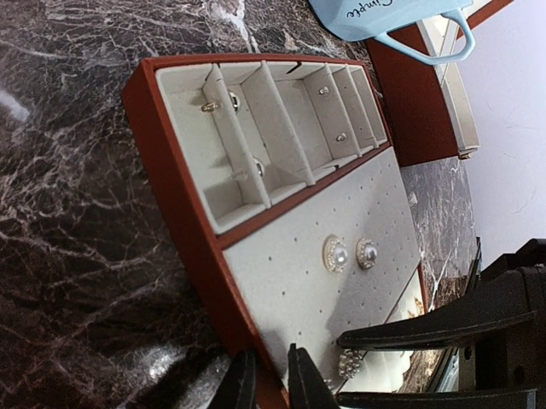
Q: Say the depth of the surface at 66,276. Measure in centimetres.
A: 7.2
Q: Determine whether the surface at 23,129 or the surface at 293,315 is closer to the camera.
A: surface at 23,129
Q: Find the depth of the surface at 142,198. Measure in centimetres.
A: 9.3
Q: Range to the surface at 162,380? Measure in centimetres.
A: 8.6
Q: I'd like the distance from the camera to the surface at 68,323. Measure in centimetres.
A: 7.0
